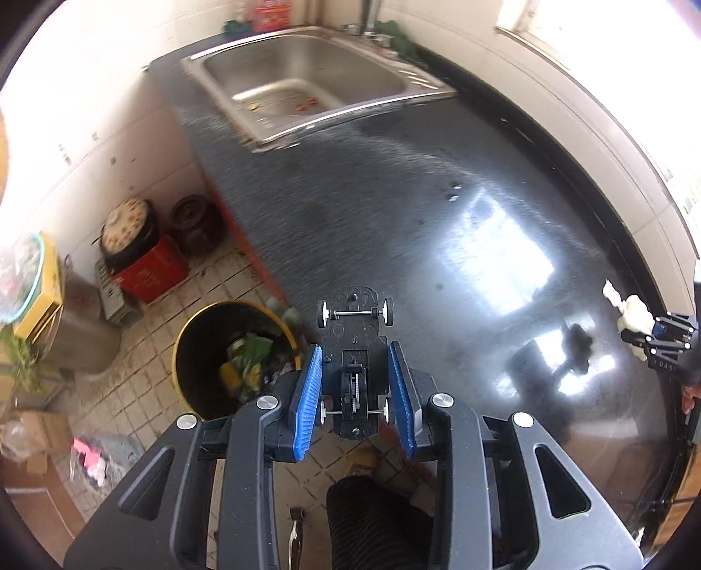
| the surface at (x=561, y=252) z-depth | 28.3 cm |
| depth excess of the surface at (x=363, y=72) over the surface at (x=457, y=334) | 23.7 cm |
| the surface at (x=309, y=378) depth (from camera) | 9.1 cm |
| the surface at (x=499, y=194) depth estimate | 29.9 cm |
| sensor-to-surface at (x=286, y=112) distance | 57.3 cm |
| the surface at (x=237, y=297) depth from viewpoint | 99.1 cm |
| Euclidean the surface at (x=363, y=72)–the surface at (x=457, y=334) | 56.4 cm |
